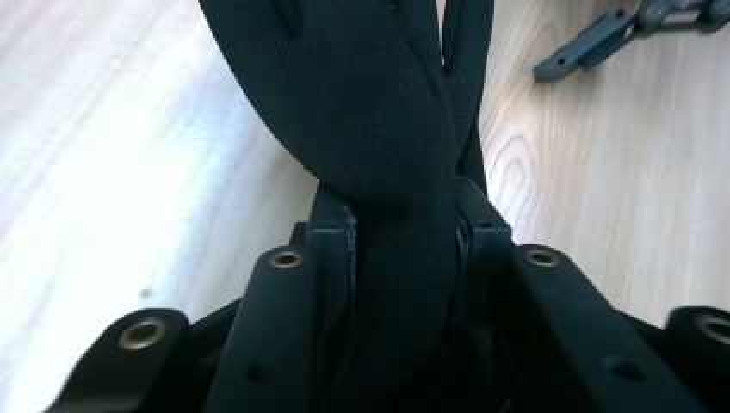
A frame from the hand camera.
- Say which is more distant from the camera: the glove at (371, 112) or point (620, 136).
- Point (620, 136) is deeper.
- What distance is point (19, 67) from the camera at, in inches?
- 6.0 inches, roughly.
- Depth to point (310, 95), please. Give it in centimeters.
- I'd say 8.4 centimeters.
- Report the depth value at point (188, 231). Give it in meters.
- Point (188, 231) sits about 0.144 meters away.
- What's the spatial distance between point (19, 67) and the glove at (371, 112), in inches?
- That's roughly 6.4 inches.
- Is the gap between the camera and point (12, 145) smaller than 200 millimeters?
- yep
